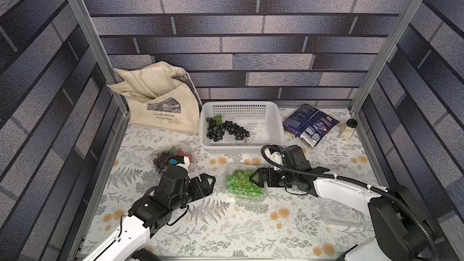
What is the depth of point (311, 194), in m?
0.67
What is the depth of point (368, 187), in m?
0.51
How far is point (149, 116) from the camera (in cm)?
114.3
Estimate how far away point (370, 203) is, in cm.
47.8
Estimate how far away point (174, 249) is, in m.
0.81
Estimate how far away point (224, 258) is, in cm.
81.1
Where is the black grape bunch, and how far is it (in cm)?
(216, 127), 104.7 cm
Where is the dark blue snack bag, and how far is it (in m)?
(313, 126), 1.106 m
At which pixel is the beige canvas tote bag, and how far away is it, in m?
(171, 103), 1.083 m
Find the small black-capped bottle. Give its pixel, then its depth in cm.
(350, 124), 104.3 cm
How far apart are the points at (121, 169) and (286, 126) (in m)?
0.76
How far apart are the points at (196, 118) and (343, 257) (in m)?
0.75
